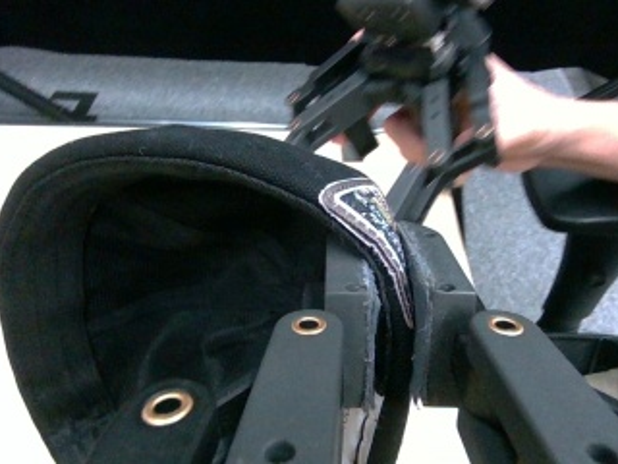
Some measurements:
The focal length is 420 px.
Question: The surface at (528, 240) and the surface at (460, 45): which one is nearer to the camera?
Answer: surface at (460, 45)

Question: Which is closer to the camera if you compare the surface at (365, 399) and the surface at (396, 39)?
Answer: surface at (365, 399)

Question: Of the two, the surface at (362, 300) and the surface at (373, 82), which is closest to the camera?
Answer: surface at (362, 300)

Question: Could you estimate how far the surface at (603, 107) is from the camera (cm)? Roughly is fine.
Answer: 27

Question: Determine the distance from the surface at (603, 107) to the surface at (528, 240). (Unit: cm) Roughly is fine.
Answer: 97

